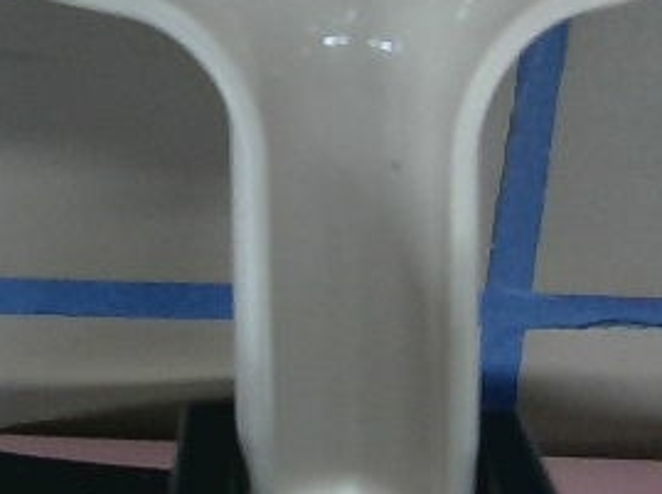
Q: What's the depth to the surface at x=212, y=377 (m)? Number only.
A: 0.276
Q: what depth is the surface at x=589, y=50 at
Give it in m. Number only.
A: 0.252
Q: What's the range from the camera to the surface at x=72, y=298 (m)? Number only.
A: 0.266
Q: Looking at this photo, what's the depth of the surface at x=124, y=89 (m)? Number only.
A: 0.249
